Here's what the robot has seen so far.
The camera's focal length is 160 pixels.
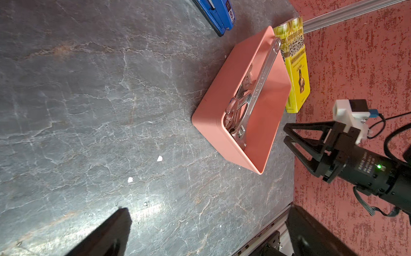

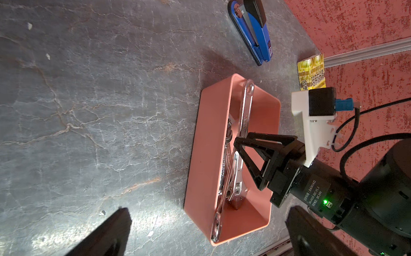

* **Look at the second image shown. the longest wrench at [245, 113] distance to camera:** 277 mm
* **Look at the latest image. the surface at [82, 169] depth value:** 203 mm
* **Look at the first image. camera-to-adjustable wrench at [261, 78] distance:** 299 mm
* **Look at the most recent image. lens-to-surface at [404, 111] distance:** 575 mm
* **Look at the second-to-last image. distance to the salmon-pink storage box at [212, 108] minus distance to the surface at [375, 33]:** -278 mm
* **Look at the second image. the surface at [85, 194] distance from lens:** 206 mm
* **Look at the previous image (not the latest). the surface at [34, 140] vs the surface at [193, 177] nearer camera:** The surface at [34, 140]
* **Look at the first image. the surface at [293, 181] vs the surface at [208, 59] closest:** The surface at [208, 59]
